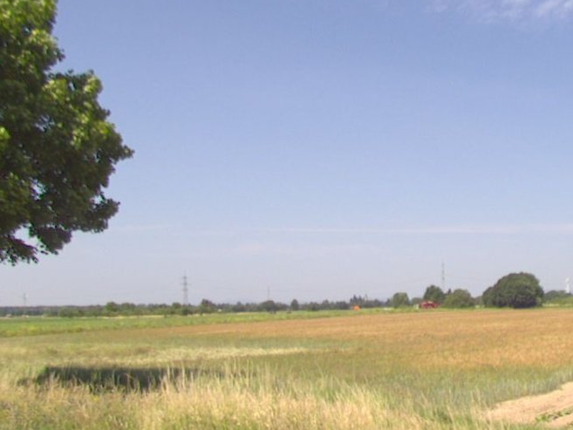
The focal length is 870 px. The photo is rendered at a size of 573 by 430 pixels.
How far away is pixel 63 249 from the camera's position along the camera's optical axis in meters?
23.4

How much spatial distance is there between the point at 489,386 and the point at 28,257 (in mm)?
12675

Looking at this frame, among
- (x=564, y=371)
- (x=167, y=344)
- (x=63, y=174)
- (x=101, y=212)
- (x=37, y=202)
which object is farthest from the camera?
(x=167, y=344)

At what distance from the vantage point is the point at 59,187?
22487 mm

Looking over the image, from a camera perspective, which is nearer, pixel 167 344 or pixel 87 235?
pixel 87 235

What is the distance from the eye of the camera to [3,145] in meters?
20.2

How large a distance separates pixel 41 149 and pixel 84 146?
995 mm

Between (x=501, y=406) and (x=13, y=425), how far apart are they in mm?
13332

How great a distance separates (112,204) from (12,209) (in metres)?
4.30

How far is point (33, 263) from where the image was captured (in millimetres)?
20884

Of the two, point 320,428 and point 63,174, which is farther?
point 63,174

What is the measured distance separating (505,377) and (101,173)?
1301 cm

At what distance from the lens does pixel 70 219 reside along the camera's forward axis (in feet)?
72.9

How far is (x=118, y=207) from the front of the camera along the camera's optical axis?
23796mm

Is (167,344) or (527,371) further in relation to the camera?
(167,344)

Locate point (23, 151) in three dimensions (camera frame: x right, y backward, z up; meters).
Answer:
(-6.64, -23.40, 1.51)

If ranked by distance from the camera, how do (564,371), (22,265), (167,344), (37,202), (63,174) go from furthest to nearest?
(167,344), (564,371), (63,174), (37,202), (22,265)

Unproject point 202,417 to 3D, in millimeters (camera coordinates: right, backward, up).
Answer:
(-976, -10256, -2325)

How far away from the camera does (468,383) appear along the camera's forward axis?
24364mm

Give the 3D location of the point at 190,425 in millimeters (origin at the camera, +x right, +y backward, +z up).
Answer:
(-1138, -10451, -2457)

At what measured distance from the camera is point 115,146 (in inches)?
925

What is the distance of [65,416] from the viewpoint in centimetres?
1305

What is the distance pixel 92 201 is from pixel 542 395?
13085mm
